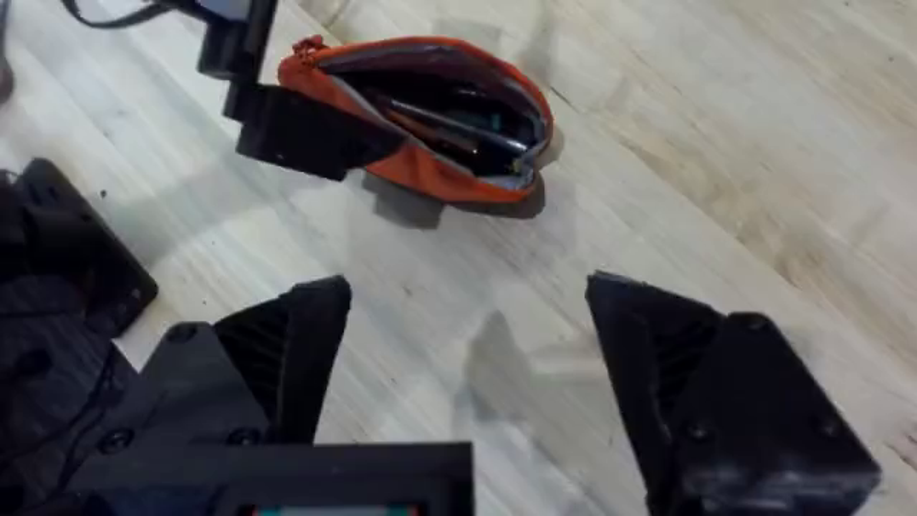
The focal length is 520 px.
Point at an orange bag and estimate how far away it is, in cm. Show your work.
Pixel: (419, 62)
Opposite edges: (284, 59), (541, 152)
Span in the image = sqrt((541 - 284)**2 + (152 - 59)**2) = 273 px
Physical span ~ 21.1 cm
Depth = focal length * physical span / span in the image = 520 * 21.1 / 273 = 40.2 cm
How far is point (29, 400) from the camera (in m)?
1.499
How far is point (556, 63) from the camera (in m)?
0.445
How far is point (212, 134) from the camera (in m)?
0.504
